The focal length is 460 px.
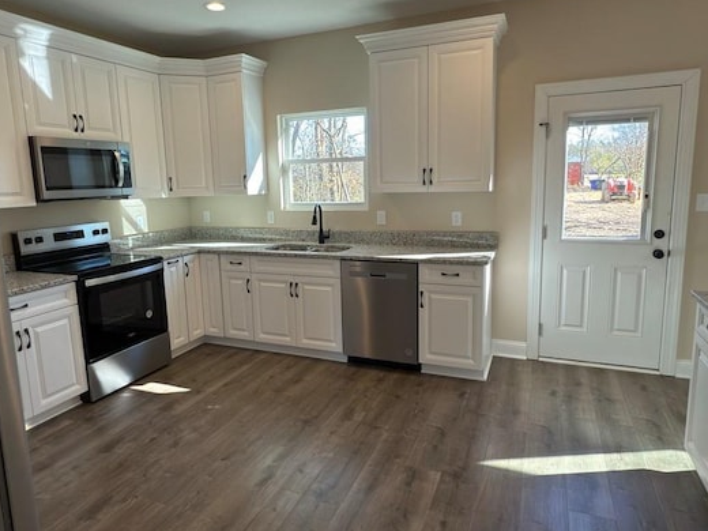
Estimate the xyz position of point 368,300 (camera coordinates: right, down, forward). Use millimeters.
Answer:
(102, 259, 3508)

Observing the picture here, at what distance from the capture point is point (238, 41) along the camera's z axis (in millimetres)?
4098

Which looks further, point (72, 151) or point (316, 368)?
point (316, 368)

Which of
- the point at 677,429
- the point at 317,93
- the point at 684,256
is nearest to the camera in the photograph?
the point at 677,429

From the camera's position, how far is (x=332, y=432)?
2.74 m

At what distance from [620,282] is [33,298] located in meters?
3.86

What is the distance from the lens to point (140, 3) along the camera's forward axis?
313 cm

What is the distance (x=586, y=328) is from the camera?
11.7ft

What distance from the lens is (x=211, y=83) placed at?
13.0ft

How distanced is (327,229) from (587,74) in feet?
7.64

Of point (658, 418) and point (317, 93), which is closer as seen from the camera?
point (658, 418)

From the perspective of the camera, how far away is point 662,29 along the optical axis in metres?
3.07

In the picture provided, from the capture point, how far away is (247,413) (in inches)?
116

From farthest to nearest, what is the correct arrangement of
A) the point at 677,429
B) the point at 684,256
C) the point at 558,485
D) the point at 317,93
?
the point at 317,93, the point at 684,256, the point at 677,429, the point at 558,485

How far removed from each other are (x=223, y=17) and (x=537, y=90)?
2.41 m

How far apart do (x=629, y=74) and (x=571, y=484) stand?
2.63 metres

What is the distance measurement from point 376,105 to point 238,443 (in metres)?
2.52

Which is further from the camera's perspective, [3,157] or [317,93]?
[317,93]

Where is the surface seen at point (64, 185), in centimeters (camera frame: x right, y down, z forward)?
(-196, -54, 306)

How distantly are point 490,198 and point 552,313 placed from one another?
101 centimetres

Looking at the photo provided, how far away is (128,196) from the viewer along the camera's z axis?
3.56m

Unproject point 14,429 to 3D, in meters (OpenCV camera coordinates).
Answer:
(-0.86, 0.41, 1.16)

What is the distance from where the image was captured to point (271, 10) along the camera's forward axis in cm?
335
